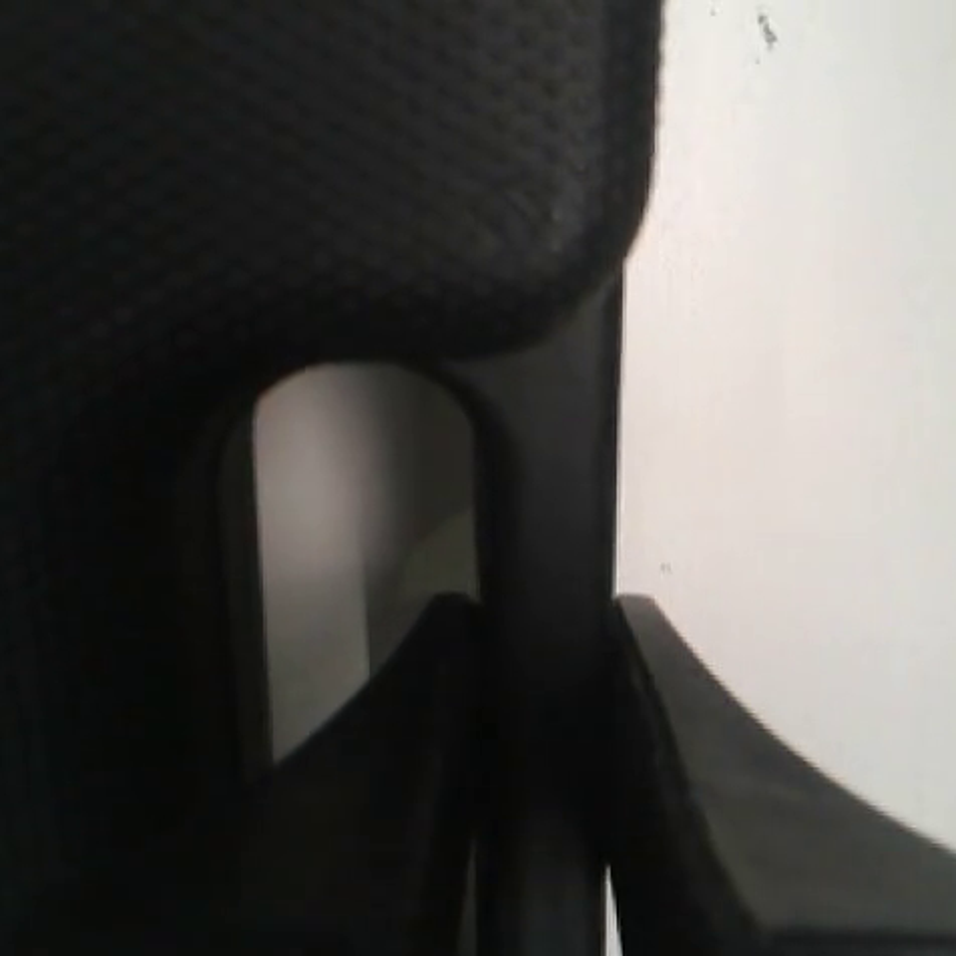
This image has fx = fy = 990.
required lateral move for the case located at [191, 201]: left
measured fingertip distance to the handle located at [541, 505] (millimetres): 35
